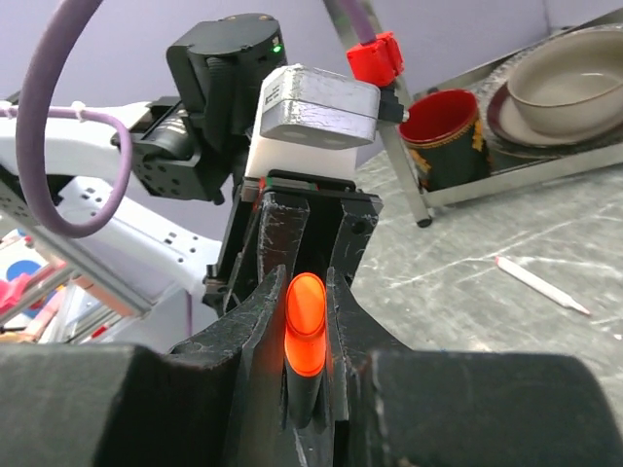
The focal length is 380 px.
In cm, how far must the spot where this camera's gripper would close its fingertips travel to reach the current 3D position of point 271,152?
7.0

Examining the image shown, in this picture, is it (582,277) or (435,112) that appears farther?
(435,112)

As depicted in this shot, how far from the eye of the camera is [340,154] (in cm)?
19.8

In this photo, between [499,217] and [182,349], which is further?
[499,217]

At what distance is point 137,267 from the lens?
2.454 feet

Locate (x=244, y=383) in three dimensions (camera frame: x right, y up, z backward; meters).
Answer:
(-0.012, -0.024, -0.061)

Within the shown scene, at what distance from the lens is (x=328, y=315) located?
0.321 feet

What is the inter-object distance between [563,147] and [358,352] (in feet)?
1.72

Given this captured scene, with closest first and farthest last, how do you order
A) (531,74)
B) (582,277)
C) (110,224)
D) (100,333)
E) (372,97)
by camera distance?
(372,97), (582,277), (110,224), (531,74), (100,333)

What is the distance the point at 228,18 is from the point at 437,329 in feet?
1.23

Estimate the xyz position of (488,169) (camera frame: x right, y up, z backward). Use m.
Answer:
(0.234, 0.086, -0.527)

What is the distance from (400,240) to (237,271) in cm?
39.4

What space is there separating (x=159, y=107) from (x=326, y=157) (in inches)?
7.31

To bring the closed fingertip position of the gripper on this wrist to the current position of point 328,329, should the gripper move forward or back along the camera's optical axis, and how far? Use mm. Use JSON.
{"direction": "back", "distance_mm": 60}

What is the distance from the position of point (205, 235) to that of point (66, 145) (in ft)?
1.49

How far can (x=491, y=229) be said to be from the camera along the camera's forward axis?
50.2cm

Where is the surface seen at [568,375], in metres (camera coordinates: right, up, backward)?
(0.021, -0.012, -0.032)

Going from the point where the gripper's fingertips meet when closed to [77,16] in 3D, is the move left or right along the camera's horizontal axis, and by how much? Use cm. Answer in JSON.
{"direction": "left", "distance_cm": 6.6}

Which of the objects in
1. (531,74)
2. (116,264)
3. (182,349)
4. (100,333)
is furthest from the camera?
(100,333)

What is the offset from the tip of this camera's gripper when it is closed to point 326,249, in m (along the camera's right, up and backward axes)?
(0.009, 0.009, -0.052)

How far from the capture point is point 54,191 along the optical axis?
414 millimetres

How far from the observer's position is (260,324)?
0.09 meters

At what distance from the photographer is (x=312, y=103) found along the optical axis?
14.5 cm

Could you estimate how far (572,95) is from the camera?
512 mm

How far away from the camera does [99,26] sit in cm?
54.9

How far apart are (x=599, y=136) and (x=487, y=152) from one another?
127mm

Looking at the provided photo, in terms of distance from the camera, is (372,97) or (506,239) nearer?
(372,97)
